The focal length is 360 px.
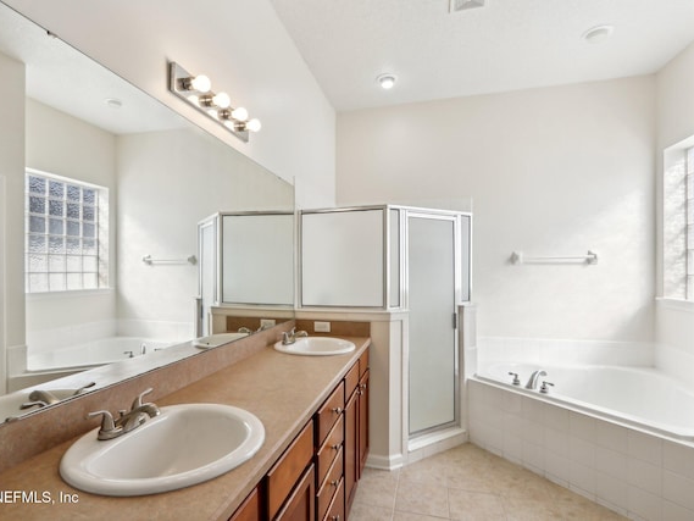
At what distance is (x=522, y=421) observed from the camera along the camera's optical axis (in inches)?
99.4

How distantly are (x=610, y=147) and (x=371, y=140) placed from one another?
6.81 ft

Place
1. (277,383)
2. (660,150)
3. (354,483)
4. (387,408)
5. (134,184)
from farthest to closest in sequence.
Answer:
(660,150) → (387,408) → (354,483) → (277,383) → (134,184)

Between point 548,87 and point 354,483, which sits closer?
point 354,483

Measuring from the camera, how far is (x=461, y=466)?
2.51 metres

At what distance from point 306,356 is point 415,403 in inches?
47.2

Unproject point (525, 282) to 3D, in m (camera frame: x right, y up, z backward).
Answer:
(1.59, -0.20, -3.32)

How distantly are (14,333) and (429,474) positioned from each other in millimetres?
2406

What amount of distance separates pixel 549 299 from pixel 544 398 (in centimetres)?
113

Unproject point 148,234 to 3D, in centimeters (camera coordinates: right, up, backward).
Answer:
(-71, 9, -126)

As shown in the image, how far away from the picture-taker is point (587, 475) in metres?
2.20

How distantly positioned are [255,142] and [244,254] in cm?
64

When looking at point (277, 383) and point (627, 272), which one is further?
point (627, 272)

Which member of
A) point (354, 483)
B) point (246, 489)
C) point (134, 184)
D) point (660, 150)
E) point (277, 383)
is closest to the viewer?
point (246, 489)

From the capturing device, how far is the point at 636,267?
124 inches

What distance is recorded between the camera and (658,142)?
3112 mm

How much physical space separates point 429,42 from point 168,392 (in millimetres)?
2740

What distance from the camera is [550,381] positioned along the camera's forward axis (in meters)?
3.12

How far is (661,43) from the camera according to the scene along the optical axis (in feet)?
8.92

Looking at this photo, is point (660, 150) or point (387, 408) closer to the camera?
point (387, 408)

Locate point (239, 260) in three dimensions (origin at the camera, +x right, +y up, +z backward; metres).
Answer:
(-0.61, 0.00, -2.06)

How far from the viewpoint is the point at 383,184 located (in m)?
3.62

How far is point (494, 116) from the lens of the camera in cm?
343
